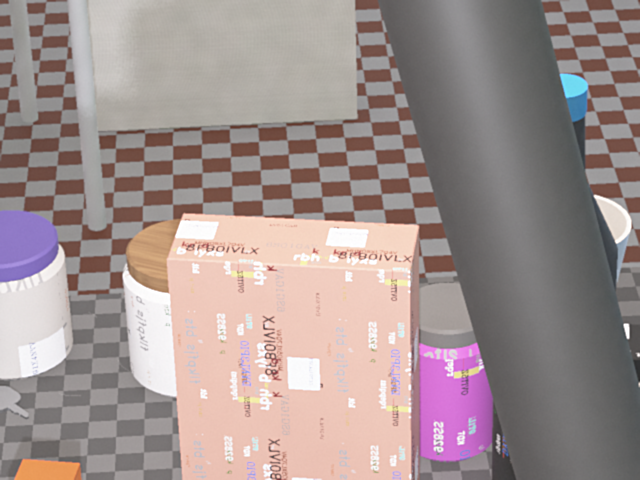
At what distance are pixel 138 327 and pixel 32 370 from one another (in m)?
0.093

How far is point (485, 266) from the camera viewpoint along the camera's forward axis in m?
1.059

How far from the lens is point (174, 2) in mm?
3677

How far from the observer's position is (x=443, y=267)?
3.417 metres

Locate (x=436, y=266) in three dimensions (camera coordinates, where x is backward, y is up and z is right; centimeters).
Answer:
(-342.0, -4.0, 17.4)

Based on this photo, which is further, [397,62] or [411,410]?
[411,410]

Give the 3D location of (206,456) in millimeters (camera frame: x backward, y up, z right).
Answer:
(-1463, -139, -73)

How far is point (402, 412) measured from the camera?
1423mm

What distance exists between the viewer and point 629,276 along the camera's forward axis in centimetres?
173.3

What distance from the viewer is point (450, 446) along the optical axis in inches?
60.18

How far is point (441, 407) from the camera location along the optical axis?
4.961 feet

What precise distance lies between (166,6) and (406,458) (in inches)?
91.20

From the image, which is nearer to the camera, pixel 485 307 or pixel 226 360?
pixel 485 307

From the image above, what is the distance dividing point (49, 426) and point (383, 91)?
2355 millimetres

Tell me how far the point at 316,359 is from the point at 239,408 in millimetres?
65

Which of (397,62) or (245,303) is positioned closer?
(397,62)

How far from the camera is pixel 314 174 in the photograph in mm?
3662
